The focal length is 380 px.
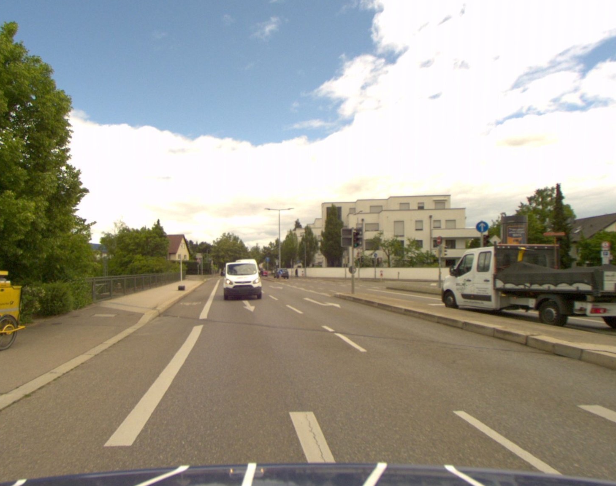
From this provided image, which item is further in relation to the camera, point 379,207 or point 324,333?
point 379,207

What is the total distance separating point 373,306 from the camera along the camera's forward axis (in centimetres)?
1491

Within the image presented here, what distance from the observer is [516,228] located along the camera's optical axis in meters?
27.0

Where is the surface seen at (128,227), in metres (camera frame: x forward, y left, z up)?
(61.38, 30.66, 2.65)

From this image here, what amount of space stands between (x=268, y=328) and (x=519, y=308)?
6.92m

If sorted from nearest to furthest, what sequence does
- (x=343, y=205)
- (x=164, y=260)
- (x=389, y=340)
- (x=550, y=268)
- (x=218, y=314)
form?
(x=389, y=340) < (x=550, y=268) < (x=218, y=314) < (x=164, y=260) < (x=343, y=205)

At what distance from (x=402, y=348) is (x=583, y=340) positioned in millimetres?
3448

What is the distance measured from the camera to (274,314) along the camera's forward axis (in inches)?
558

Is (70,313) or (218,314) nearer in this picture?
(70,313)

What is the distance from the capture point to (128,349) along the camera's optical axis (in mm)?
7836

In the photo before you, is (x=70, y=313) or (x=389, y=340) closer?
(x=389, y=340)

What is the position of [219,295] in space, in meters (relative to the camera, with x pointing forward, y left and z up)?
(23.38, 5.73, -3.31)

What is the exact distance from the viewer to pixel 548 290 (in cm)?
1037

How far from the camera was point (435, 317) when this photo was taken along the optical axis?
37.1ft

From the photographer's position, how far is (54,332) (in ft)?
30.6

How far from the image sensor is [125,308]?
14.2 m

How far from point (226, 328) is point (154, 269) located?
47.8 m

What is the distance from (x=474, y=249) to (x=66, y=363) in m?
58.9

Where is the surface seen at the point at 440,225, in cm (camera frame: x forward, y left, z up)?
(5987, -1855, 236)

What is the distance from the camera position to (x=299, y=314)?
553 inches

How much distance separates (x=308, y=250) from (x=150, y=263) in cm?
3213

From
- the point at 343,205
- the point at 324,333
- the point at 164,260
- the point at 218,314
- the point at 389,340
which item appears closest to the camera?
the point at 389,340

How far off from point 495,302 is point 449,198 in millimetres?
51846
